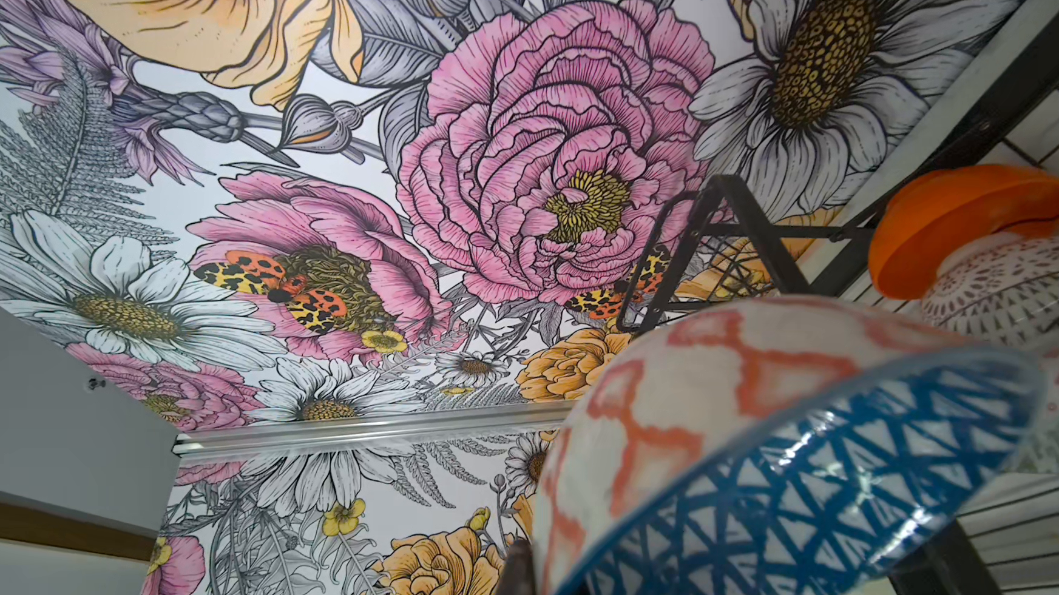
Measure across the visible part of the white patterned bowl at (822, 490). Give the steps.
Actual size ≈ 8.1 cm
Opposite edges: (537, 582), (966, 340)
Size in the image = √((966 − 537)² + (582 − 340)²) = 493 px
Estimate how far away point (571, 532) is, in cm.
7.0
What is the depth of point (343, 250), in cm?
44.4
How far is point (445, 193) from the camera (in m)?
0.402
